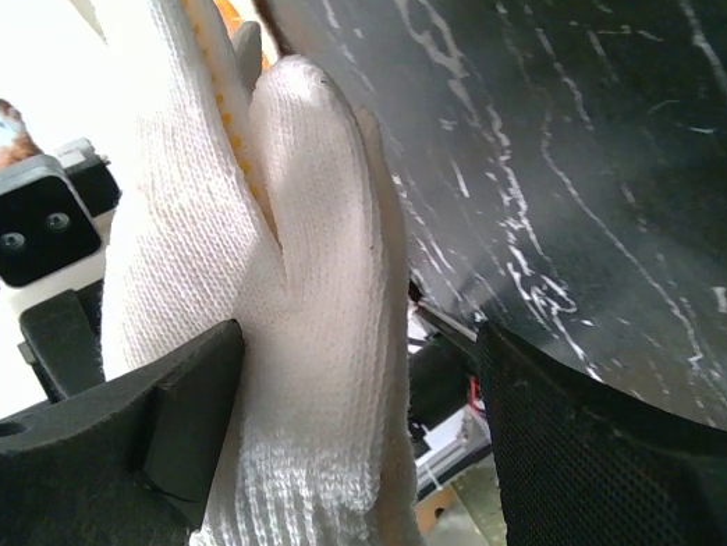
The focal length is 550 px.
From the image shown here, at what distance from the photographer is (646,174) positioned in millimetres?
113

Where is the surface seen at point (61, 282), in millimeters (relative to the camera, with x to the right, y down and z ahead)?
(-126, 4, 229)

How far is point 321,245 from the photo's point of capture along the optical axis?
134 mm

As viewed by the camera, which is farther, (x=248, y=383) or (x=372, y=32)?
(x=372, y=32)

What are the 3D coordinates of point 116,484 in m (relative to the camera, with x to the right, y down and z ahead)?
(-0.034, 0.029, 0.075)

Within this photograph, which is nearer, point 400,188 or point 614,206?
point 614,206

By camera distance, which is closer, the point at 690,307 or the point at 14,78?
the point at 690,307

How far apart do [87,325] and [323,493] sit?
12.9cm

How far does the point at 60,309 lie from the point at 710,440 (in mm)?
207

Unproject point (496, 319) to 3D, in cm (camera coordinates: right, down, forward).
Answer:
(7.6, 2.7, 31.3)

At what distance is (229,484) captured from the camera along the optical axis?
0.13 metres

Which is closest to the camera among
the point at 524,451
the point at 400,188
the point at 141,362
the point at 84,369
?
the point at 524,451

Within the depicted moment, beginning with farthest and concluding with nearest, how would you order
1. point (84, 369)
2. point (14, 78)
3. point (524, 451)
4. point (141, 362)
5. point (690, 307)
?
1. point (14, 78)
2. point (84, 369)
3. point (141, 362)
4. point (690, 307)
5. point (524, 451)

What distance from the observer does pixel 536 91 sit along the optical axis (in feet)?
0.43

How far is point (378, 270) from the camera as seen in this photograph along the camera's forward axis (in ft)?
0.41

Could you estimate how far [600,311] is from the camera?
0.581 ft

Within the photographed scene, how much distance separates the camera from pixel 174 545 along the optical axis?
0.321ft

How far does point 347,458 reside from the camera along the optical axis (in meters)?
0.12

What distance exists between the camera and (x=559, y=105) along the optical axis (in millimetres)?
126

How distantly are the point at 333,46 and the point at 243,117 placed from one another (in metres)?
0.13

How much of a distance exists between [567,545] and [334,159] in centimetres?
9.2

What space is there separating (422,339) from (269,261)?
42.5 centimetres

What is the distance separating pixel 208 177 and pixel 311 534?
8.9cm
